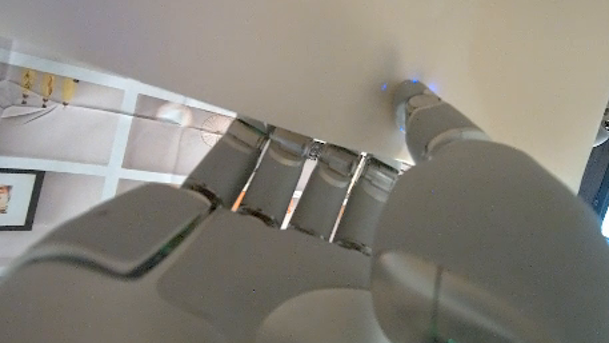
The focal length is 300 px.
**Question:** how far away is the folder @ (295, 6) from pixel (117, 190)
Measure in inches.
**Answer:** Roughly 21.1 in.

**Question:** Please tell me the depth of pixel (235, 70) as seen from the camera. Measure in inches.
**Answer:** Roughly 4.7 in.

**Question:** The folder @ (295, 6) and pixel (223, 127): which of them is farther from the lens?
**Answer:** Pixel (223, 127).

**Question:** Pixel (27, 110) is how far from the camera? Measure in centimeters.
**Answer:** Roughly 45.5 cm.

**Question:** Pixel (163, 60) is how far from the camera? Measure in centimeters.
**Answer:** Roughly 11.3 cm.

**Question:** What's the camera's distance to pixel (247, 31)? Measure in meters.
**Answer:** Roughly 0.117 m.

